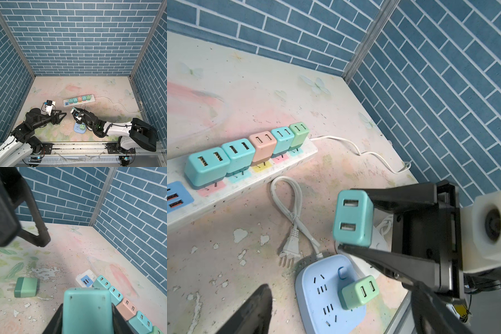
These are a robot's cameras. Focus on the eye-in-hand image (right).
jaw tips to the teal plug @ <352, 213> forward along the approach axis ... 2.5 in
jaw tips to the green plug @ <359, 293> forward along the approach axis ... 4.0 in
jaw tips to the blue socket block @ <317, 298> forward along the approach axis ... 4.2 in
lateral gap from the jaws to the teal plug @ <352, 213> ... Right by 0.4 in
the blue socket block @ <317, 298> side relative to gripper (left/right) ... Left
hand lateral shift for the green plug @ <359, 293> ... Right by 1.1 in
